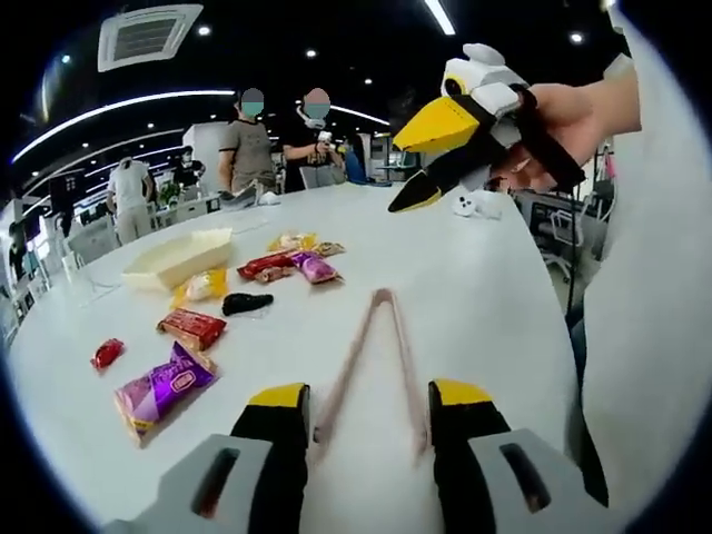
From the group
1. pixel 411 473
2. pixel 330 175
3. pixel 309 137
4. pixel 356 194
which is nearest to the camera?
pixel 411 473

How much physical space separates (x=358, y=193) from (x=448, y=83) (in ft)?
2.99

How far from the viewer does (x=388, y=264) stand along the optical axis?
28.3 cm

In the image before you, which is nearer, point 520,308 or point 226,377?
point 226,377

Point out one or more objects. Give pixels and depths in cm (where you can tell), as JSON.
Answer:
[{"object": "purple packet", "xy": [165, 389]}, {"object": "yellow packet", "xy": [200, 287], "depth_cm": 20.2}, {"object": "red packet", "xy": [191, 327], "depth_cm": 14.8}, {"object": "shallow cream hexagonal container", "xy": [178, 258]}, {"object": "small red sweet", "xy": [107, 353]}, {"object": "round white table", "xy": [501, 289], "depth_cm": 21.7}]

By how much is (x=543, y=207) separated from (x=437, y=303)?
2.89 m

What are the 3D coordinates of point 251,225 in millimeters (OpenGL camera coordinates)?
(-277, 120, -527)

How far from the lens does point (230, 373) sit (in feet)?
0.42

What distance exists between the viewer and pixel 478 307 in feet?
0.63

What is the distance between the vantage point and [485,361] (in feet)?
0.44

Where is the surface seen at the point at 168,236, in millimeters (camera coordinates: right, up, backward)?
(-621, 119, -549)

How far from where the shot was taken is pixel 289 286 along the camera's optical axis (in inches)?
9.37

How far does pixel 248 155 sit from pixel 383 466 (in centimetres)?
157.2

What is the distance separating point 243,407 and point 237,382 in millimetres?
22

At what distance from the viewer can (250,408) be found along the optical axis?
0.254 feet

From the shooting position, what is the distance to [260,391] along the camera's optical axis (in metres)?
0.12

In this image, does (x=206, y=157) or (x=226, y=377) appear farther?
(x=206, y=157)

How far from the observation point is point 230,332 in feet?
0.54
